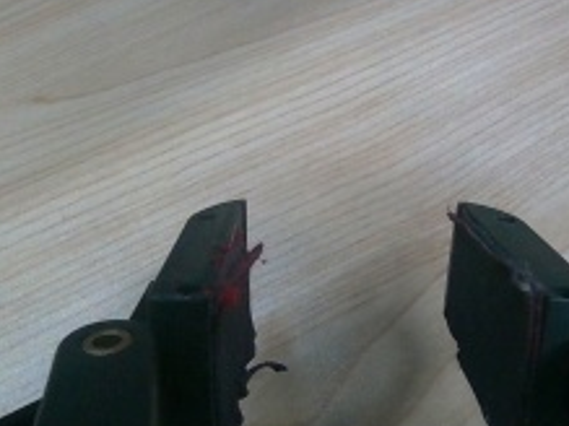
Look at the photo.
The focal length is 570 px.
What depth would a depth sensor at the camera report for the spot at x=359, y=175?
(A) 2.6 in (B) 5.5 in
B
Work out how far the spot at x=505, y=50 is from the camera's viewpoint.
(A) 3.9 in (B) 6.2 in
B
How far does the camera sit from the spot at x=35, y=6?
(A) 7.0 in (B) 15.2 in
A
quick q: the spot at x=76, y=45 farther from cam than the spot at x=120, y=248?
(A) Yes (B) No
A
